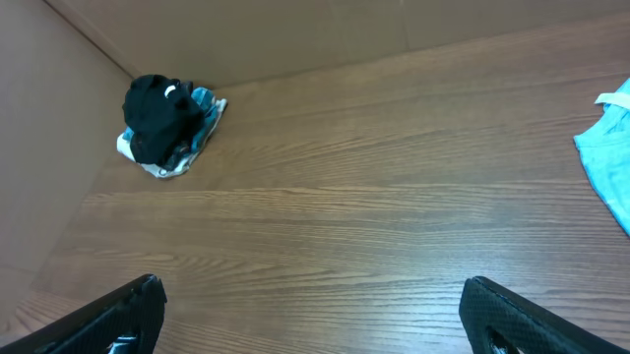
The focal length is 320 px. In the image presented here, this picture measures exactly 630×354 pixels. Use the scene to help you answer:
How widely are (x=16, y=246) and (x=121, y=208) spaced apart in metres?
0.262

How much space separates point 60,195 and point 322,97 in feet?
2.594

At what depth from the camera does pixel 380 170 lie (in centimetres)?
60.9

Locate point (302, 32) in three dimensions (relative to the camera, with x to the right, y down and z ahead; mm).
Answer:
(-23, -348, 776)

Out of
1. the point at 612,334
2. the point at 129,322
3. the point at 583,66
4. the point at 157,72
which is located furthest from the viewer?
the point at 157,72

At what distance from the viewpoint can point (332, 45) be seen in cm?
79.0

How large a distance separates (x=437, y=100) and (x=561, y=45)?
0.816 ft

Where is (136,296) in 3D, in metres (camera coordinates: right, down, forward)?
(-0.045, 0.031, 0.080)

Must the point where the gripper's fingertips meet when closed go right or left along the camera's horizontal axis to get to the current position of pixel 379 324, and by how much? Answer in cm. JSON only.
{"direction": "right", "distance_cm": 9.8}

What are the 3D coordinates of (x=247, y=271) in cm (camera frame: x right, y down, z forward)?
(-12.1, 18.0, 59.7)

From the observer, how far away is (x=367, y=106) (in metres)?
0.716

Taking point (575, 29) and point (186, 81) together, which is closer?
point (575, 29)

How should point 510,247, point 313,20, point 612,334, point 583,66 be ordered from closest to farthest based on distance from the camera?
point 612,334 < point 510,247 < point 583,66 < point 313,20

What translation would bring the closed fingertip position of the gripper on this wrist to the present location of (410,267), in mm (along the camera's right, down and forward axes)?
(152, 107, 395)

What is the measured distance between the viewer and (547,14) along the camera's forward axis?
631mm

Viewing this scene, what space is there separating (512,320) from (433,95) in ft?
2.150

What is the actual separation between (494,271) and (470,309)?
1.381ft

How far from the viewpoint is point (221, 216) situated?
0.698 meters

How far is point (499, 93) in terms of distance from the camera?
60.2 cm

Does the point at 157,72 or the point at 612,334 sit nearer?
the point at 612,334

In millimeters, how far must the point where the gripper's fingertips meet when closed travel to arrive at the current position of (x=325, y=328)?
443

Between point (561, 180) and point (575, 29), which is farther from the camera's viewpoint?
point (575, 29)

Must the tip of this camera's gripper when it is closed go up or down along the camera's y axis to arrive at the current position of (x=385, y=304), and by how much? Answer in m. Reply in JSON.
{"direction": "down", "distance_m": 0.157}

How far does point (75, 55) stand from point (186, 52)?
14.17 inches

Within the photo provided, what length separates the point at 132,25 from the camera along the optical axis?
33.62 inches

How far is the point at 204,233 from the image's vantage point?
2.272 feet

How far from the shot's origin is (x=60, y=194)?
901 mm
